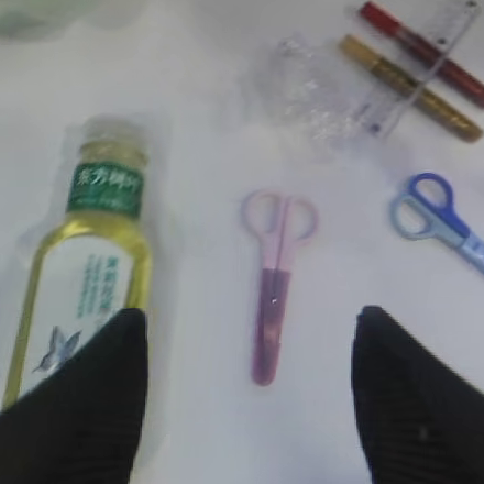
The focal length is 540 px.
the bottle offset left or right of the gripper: Left 3.0 in.
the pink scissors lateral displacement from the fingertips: Right 0.7 in.
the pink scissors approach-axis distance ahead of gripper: 8.1 in.
